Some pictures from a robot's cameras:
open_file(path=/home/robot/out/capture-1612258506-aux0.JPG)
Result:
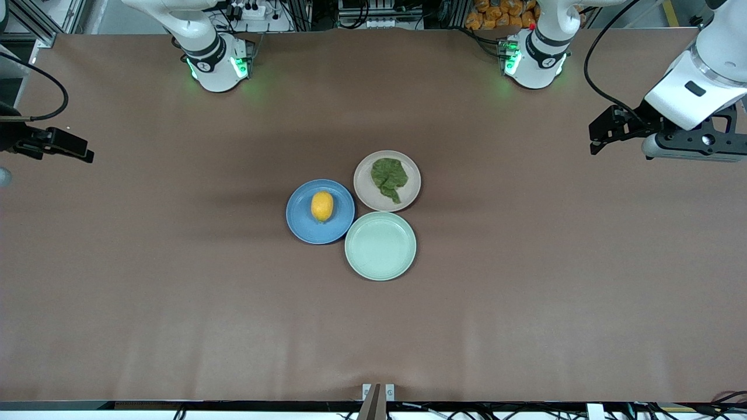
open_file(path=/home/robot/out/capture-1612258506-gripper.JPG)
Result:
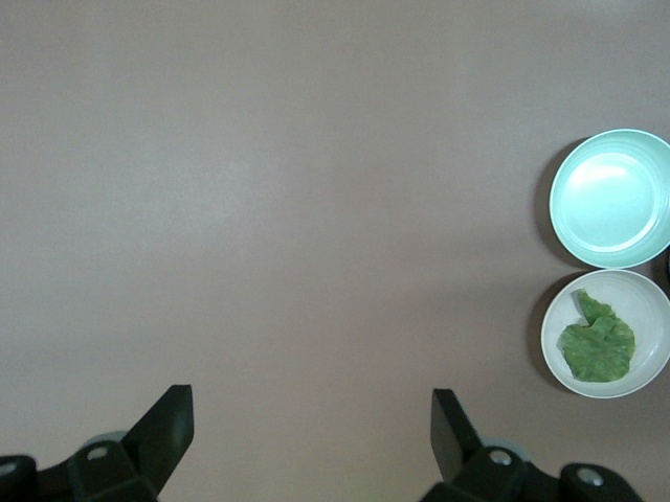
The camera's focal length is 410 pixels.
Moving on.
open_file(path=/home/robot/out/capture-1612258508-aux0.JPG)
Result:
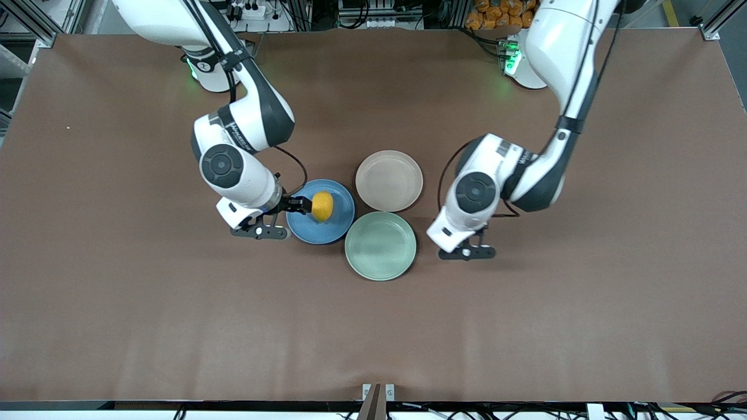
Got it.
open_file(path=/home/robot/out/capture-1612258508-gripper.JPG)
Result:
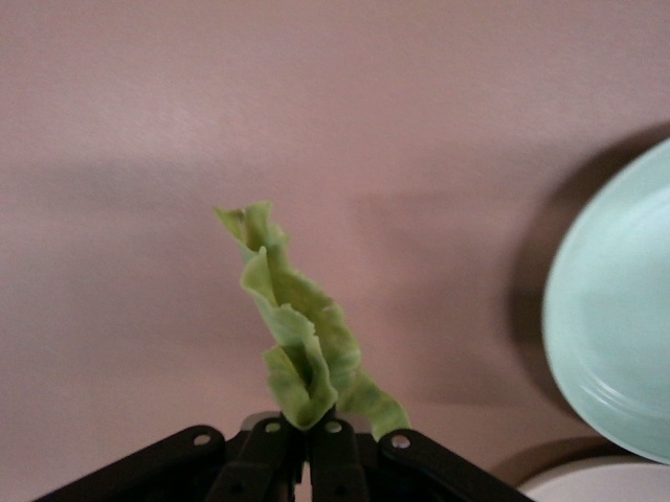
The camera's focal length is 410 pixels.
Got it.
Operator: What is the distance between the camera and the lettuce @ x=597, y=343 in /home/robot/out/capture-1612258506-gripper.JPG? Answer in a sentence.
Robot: Looking through the camera, the lettuce @ x=597, y=343 in /home/robot/out/capture-1612258506-gripper.JPG is about 0.612m away.
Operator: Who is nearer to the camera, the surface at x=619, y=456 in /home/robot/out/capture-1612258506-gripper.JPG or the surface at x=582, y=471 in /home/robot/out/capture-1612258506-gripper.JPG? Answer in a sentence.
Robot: The nearer to the camera, of the surface at x=619, y=456 in /home/robot/out/capture-1612258506-gripper.JPG and the surface at x=582, y=471 in /home/robot/out/capture-1612258506-gripper.JPG, is the surface at x=582, y=471 in /home/robot/out/capture-1612258506-gripper.JPG.
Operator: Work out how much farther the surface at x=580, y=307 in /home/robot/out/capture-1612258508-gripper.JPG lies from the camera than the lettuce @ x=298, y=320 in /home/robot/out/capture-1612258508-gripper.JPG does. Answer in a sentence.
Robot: Along the optical axis, the surface at x=580, y=307 in /home/robot/out/capture-1612258508-gripper.JPG is offset behind the lettuce @ x=298, y=320 in /home/robot/out/capture-1612258508-gripper.JPG by 0.106m.
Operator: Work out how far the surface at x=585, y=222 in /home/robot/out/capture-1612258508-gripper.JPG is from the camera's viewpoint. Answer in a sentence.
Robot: From where the picture was taken, the surface at x=585, y=222 in /home/robot/out/capture-1612258508-gripper.JPG is about 0.210m away.
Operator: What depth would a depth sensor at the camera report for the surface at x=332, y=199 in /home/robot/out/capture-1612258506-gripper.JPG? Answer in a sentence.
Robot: In camera coordinates, the surface at x=332, y=199 in /home/robot/out/capture-1612258506-gripper.JPG has a depth of 0.602m.
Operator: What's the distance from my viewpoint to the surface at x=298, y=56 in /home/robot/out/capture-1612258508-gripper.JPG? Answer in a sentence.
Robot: In camera coordinates, the surface at x=298, y=56 in /home/robot/out/capture-1612258508-gripper.JPG has a depth of 0.226m.
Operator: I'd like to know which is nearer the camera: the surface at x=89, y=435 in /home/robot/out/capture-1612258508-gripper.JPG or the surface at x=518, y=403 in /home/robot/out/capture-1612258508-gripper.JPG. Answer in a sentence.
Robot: Depth-wise, of the surface at x=89, y=435 in /home/robot/out/capture-1612258508-gripper.JPG and the surface at x=518, y=403 in /home/robot/out/capture-1612258508-gripper.JPG, the nearer is the surface at x=518, y=403 in /home/robot/out/capture-1612258508-gripper.JPG.
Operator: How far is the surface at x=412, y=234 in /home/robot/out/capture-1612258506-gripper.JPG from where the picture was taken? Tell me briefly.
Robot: The surface at x=412, y=234 in /home/robot/out/capture-1612258506-gripper.JPG sits 0.608m from the camera.
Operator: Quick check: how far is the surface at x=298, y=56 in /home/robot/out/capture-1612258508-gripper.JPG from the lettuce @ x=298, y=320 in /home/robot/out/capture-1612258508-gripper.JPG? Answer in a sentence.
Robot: The 3D distance between the surface at x=298, y=56 in /home/robot/out/capture-1612258508-gripper.JPG and the lettuce @ x=298, y=320 in /home/robot/out/capture-1612258508-gripper.JPG comes to 0.167m.
